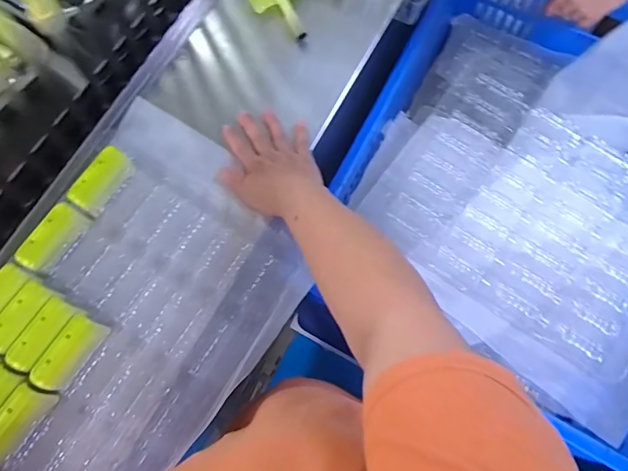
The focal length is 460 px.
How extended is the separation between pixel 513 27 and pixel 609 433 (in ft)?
2.285

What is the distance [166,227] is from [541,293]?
45.6cm

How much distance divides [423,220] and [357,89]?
0.647 feet

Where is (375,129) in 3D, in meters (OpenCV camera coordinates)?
(0.088, -0.151, 0.657)

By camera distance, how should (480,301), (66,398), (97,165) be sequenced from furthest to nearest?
(480,301)
(97,165)
(66,398)

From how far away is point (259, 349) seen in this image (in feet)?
1.614

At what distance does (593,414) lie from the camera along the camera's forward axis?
56.6 centimetres

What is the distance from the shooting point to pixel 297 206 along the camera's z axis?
44.9 cm

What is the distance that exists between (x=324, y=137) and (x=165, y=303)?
280mm

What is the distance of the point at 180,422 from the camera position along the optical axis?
45.9cm

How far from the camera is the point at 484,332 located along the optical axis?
597 mm

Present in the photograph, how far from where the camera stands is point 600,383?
566mm

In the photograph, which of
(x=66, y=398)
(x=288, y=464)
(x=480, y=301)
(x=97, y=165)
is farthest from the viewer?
(x=480, y=301)

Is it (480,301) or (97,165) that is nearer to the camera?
(97,165)

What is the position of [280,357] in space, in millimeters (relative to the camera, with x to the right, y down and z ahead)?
(-36, 129, 487)

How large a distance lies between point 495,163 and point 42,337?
1.869 ft

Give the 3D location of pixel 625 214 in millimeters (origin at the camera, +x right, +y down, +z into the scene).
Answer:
(400, -27, 592)

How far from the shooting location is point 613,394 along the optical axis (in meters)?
0.557

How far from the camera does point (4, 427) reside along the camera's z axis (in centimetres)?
44.3

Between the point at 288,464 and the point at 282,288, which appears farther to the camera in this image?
the point at 282,288

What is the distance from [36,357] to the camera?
46.5 centimetres

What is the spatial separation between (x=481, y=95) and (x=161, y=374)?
0.526 m

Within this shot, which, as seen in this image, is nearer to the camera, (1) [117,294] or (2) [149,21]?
(1) [117,294]
